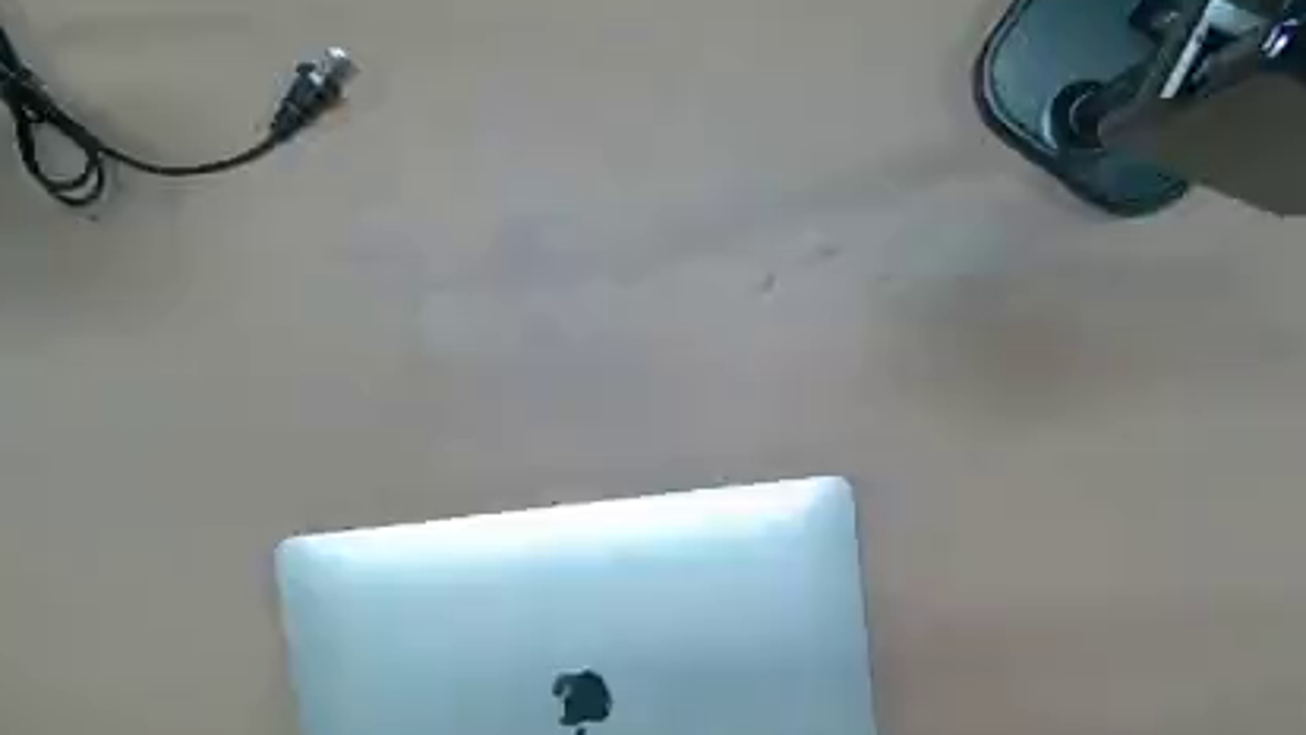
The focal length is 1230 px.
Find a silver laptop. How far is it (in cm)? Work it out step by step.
Position in the image: (566, 701)
Edge pixels: (305, 733), (870, 669)
Apparent size = sqrt((870 - 305)^2 + (733 - 669)^2) = 569 px
Real size: about 30.3 cm
Distance from the camera = focal length * real size / apparent size = 1230 * 30.3 / 569 = 65.5 cm
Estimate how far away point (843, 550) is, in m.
0.635
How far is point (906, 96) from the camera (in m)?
0.619
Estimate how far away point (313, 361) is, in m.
0.640
